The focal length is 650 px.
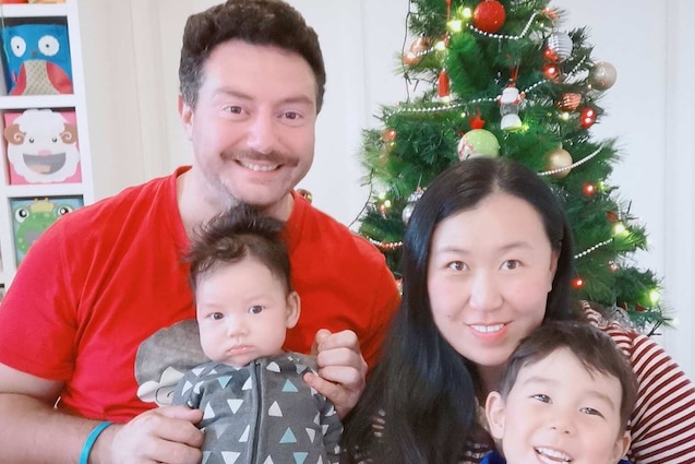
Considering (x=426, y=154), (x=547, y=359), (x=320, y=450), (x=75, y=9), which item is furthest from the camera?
(x=75, y=9)

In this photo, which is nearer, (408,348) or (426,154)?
(408,348)

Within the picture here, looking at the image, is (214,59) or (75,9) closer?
(214,59)

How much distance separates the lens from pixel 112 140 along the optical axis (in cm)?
330

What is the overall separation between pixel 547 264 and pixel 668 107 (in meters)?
2.69

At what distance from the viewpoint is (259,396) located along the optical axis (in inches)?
45.0

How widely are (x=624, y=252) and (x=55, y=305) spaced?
1.50 metres

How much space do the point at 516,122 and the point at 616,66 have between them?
190 centimetres

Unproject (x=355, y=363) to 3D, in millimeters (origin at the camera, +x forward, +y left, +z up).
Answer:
(1239, -15, -248)

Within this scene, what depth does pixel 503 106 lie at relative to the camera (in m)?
1.80

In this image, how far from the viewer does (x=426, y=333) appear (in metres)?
1.22

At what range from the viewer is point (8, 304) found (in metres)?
1.30

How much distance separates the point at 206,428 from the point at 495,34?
132 centimetres

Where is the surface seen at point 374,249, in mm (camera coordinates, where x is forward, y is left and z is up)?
(1555, -66, -42)

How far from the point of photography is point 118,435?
1188 mm

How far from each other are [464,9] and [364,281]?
35.1 inches

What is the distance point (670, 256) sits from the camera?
3.38 meters

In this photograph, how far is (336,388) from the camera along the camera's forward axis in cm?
122

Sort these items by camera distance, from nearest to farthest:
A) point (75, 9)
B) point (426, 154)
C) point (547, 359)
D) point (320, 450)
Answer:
1. point (547, 359)
2. point (320, 450)
3. point (426, 154)
4. point (75, 9)

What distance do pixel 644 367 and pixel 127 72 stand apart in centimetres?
293

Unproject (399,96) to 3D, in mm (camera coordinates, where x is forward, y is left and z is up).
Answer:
(3277, -266, 682)

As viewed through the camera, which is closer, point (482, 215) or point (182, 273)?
point (482, 215)

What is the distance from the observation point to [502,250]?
108 cm
